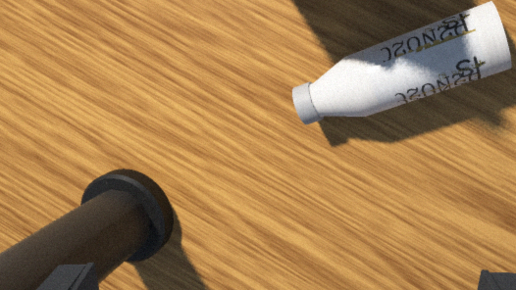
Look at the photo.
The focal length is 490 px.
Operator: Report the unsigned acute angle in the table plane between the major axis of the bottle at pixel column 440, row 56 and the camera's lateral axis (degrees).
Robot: 23°
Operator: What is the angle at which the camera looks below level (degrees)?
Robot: 67°
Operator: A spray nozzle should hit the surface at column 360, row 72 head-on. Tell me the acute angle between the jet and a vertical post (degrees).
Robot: 27°
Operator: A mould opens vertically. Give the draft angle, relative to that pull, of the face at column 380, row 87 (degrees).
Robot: 79°
